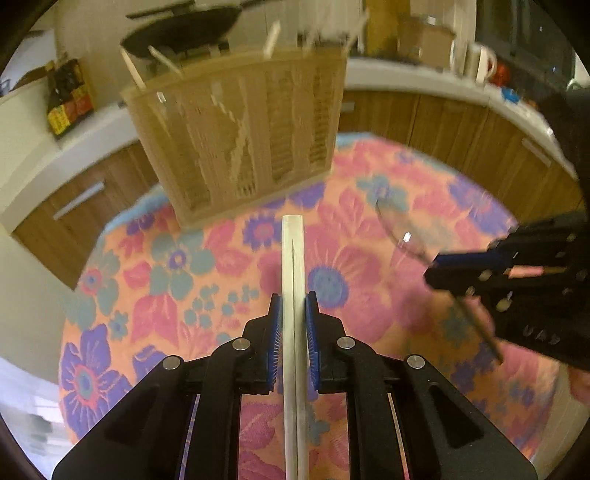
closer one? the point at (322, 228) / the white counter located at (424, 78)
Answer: the point at (322, 228)
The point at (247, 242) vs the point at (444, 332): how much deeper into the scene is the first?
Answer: about 5.7 centimetres
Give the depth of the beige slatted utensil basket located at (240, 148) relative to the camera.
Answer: about 17.2 centimetres
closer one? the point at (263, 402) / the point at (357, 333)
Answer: the point at (263, 402)
